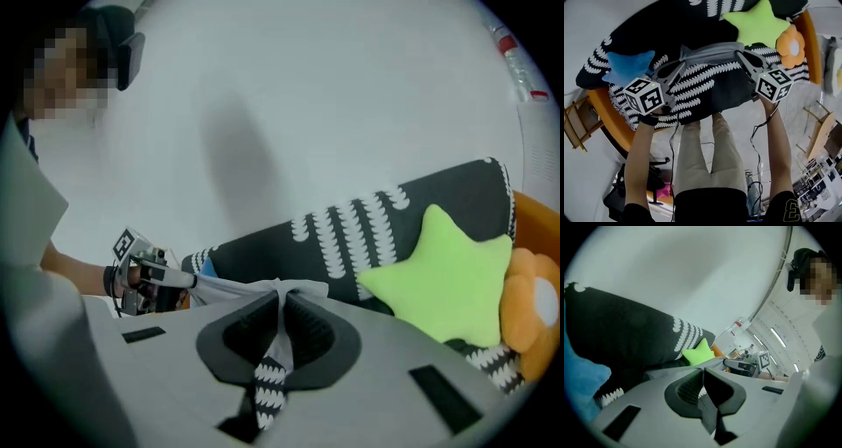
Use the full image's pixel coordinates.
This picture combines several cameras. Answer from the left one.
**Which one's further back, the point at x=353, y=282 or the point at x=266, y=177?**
the point at x=266, y=177

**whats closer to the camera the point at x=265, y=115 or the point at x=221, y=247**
the point at x=265, y=115

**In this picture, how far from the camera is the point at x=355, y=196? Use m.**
0.322 m

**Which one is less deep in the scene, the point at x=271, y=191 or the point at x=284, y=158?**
the point at x=284, y=158

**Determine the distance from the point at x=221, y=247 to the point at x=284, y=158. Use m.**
0.425 m

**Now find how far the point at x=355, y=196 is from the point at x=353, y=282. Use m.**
0.234 m

